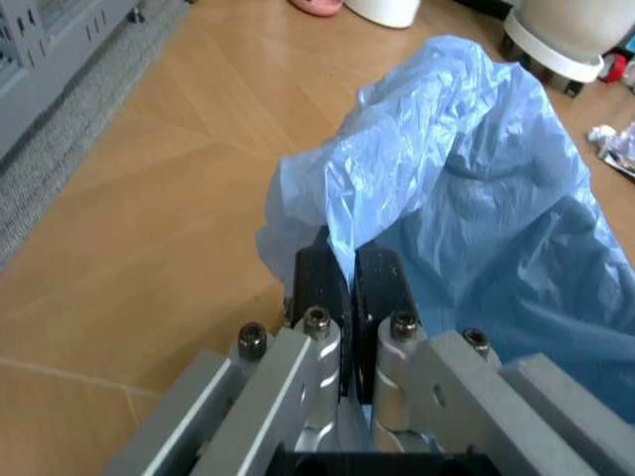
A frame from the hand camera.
Q: Can you tell how far point x=190, y=334 is from the camera in cm? A rough figure will do. Reply in plain English.
A: Seen from the camera, point x=190, y=334 lies at a depth of 46 centimeters.
Q: Measure the straight-line distance from point x=219, y=59 to point x=91, y=383. Use cm. A rough figure will do. Reply in plain English.
A: The estimated distance from point x=91, y=383 to point x=219, y=59 is 65 centimeters.
Q: I'd like the distance from the camera to point x=157, y=342. Use cm. A rough figure will do. Reply in plain English.
A: Point x=157, y=342 lies at roughly 44 centimeters from the camera.
Q: What is the direct line distance between point x=157, y=342 and point x=190, y=334 in cm? A rough figure will do. Reply in plain English.
A: Point x=190, y=334 lies at a distance from point x=157, y=342 of about 4 centimeters.
Q: Between point x=32, y=148 and point x=118, y=304, how far is it in cm? A rough figure will do. Reply in plain English.
A: Taking depth into account, point x=118, y=304 and point x=32, y=148 are 30 centimeters apart.
